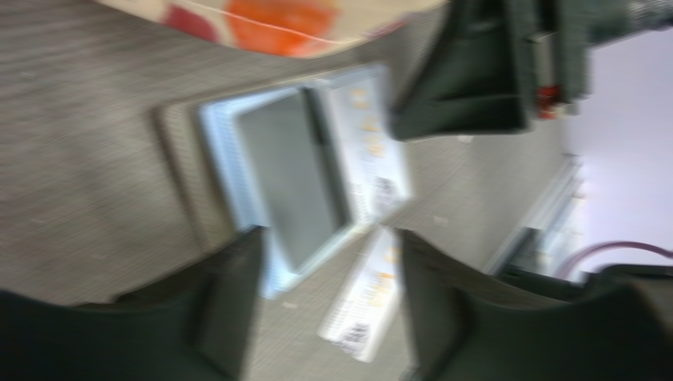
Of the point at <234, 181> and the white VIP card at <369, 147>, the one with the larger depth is the white VIP card at <369, 147>.
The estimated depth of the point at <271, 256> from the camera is 7 inches.
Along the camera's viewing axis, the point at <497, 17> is 6 inches out.
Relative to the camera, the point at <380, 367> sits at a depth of 10 inches.
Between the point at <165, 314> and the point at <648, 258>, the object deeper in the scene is the point at <648, 258>.
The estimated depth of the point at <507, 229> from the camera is 15 inches.
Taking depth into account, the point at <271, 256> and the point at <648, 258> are 26 inches apart.
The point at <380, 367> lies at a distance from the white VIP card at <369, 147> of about 6 inches.
